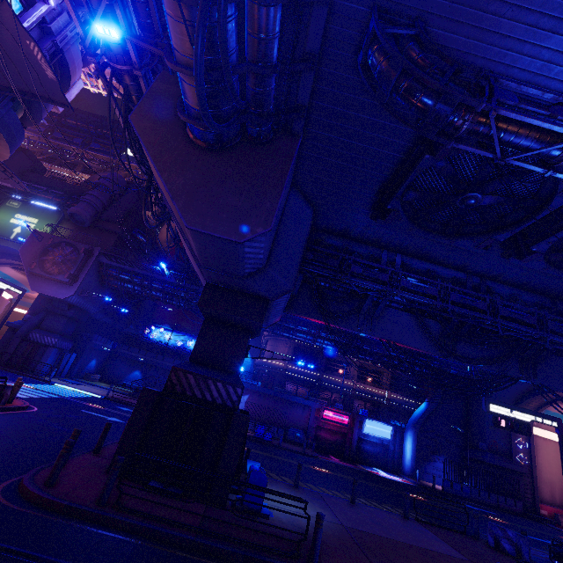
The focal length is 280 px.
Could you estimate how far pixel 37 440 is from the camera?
1083 centimetres

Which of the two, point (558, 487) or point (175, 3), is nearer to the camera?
point (175, 3)

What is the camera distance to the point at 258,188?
9.20 metres

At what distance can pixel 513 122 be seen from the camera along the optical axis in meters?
6.29

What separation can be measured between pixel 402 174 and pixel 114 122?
6867 cm

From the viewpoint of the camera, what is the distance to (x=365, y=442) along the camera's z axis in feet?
109

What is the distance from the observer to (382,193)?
1205 centimetres

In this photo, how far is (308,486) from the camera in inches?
602

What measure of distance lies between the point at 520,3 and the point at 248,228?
818 cm

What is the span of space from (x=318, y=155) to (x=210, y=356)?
9404 millimetres

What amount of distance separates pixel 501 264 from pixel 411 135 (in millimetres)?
9427

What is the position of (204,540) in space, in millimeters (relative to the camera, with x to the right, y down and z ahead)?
(-1862, 6266, 6809)

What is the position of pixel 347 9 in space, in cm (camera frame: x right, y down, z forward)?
(166, -691, 714)

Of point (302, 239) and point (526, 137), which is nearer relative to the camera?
point (526, 137)

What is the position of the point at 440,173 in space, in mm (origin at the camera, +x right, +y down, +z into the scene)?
(5482, -3720, 9719)

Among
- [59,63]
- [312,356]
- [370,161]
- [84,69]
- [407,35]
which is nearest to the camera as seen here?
[407,35]

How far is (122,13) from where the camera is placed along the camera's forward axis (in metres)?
9.83

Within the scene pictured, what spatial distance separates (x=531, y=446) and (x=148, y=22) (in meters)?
46.6

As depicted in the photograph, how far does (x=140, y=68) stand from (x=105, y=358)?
122 ft

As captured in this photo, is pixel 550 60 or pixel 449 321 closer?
pixel 550 60

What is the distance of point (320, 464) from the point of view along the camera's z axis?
77.9ft

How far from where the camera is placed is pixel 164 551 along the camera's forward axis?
6.32 meters

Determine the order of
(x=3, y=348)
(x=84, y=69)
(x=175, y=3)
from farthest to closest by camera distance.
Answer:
(x=3, y=348), (x=84, y=69), (x=175, y=3)
